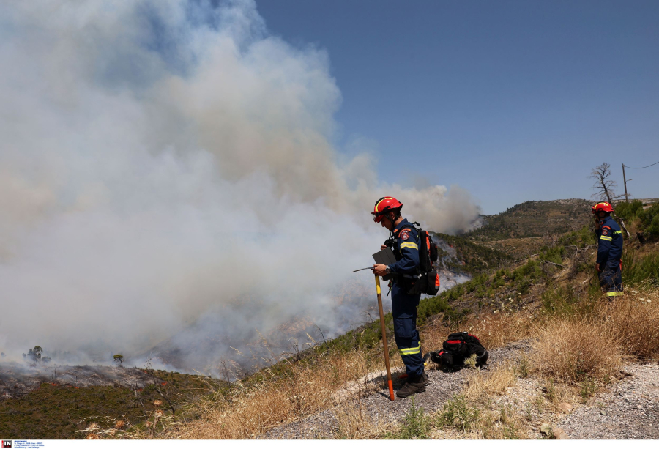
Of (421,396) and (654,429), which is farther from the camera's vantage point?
(421,396)

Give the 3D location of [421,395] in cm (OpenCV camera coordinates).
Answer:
(125, 232, 433)

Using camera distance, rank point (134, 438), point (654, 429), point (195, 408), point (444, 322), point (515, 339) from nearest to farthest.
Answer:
point (654, 429) → point (134, 438) → point (195, 408) → point (515, 339) → point (444, 322)

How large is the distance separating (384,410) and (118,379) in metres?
83.9

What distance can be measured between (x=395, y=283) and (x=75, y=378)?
92208mm

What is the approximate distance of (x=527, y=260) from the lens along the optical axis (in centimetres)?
1869

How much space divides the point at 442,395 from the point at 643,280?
18.1 ft

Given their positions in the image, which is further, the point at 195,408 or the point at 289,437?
the point at 195,408

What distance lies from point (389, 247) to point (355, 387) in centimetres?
228

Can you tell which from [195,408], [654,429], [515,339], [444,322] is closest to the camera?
[654,429]

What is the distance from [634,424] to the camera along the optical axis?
2961 mm

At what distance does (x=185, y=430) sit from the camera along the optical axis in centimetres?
415

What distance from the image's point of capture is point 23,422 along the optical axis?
44875mm

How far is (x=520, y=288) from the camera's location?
13602 mm

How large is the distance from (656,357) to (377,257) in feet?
13.7

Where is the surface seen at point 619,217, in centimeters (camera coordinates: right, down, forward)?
(1160, -26, 1270)

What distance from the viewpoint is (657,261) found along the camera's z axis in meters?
7.42

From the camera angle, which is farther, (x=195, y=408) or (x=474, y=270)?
(x=474, y=270)

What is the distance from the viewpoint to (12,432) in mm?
40281

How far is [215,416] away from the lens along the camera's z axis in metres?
4.36

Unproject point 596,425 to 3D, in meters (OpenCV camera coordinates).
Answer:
(2.55, 1.92, 3.04)

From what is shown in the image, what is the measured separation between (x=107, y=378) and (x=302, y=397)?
85.1m

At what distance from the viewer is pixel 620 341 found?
474cm
